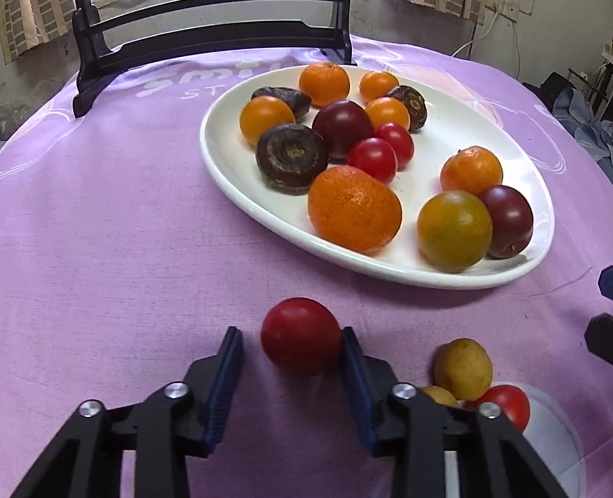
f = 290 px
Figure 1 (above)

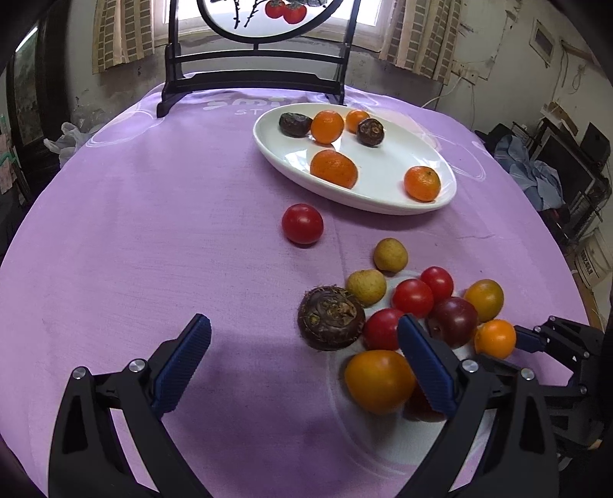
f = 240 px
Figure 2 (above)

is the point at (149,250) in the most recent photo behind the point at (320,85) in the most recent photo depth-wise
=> no
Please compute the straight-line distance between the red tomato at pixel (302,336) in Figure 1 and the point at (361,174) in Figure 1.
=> about 7.4cm
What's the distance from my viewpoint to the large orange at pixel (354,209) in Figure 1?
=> about 12.0cm
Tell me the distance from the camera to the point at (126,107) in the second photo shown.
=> about 76.3cm
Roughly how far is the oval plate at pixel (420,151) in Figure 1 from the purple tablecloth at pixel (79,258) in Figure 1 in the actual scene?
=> about 25.3cm
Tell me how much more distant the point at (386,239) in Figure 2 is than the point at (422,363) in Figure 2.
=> about 9.7cm
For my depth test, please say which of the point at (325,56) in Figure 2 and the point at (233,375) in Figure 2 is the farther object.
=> the point at (325,56) in Figure 2
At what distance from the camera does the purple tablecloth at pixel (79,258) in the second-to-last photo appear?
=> about 13.6cm
